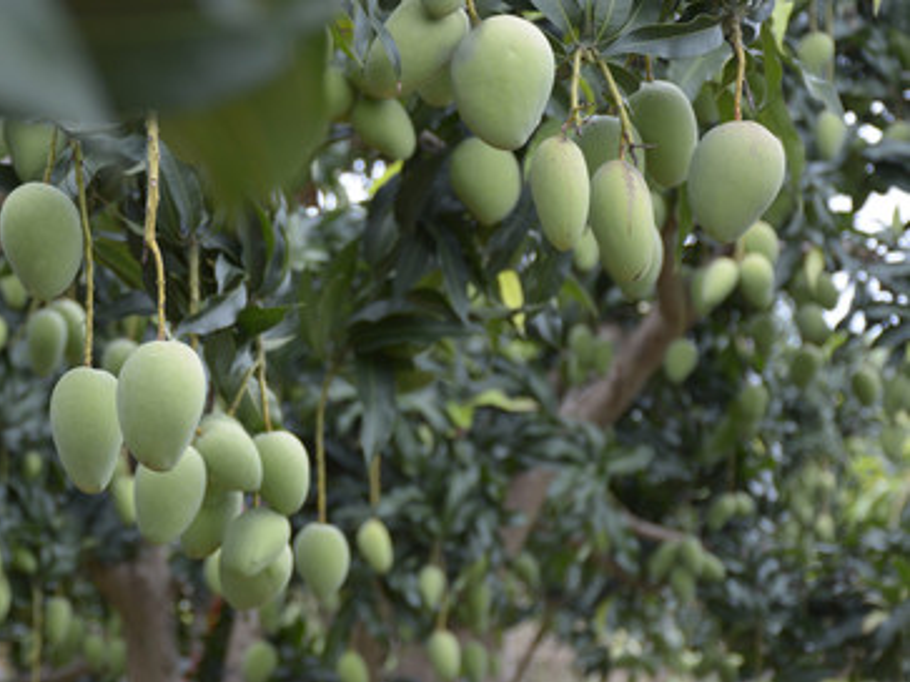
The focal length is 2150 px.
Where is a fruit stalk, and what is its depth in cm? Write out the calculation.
Pixel: (154, 206)
Edge pixels: (151, 114), (161, 337)
Span in the image = √((161 − 151)² + (337 − 114)²) = 223 px
Physical span ≈ 15.0 cm
Depth = focal length × physical span ÷ span in the image = 2150 × 15.0 ÷ 223 = 144.6 cm
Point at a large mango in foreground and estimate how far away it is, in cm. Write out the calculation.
Pixel: (735, 179)
Edge pixels: (713, 236), (755, 124)
Span in the image = √((755 − 713)² + (236 − 124)²) = 120 px
Physical span ≈ 8.8 cm
Depth = focal length × physical span ÷ span in the image = 2150 × 8.8 ÷ 120 = 157.7 cm
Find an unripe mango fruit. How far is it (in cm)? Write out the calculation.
Pixel: (502, 78)
Edge pixels: (500, 146), (507, 16)
Span in the image = √((507 − 500)² + (146 − 16)²) = 130 px
Physical span ≈ 9.2 cm
Depth = focal length × physical span ÷ span in the image = 2150 × 9.2 ÷ 130 = 152.2 cm
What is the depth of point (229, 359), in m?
1.750
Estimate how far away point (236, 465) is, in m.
1.613
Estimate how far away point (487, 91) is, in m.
1.517
